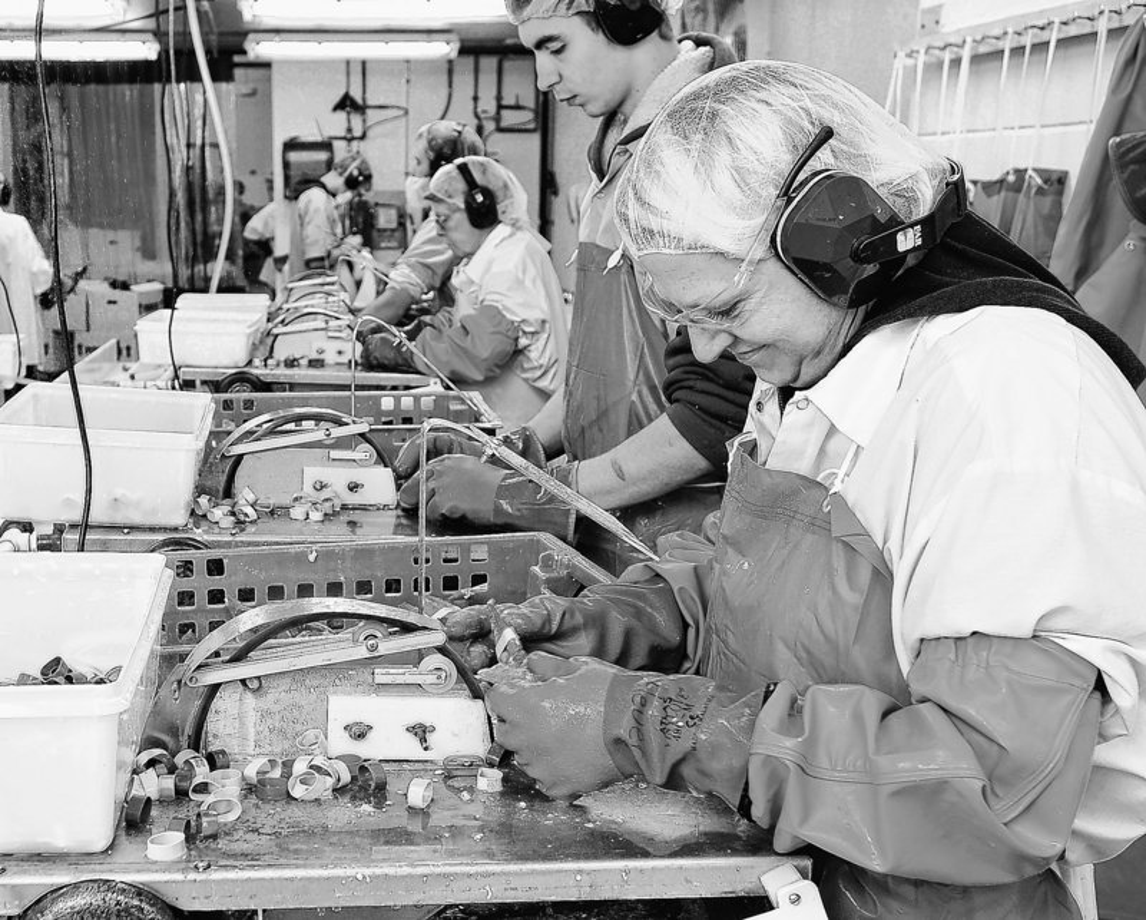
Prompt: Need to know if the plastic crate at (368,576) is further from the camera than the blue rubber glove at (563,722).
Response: Yes.

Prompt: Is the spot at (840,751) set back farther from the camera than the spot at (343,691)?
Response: No.

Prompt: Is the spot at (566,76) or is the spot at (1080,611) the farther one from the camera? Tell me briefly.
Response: The spot at (566,76), I'd say.

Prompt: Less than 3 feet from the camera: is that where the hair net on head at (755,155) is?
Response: No.

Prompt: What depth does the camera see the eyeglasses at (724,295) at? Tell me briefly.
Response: About 4.7 feet from the camera.

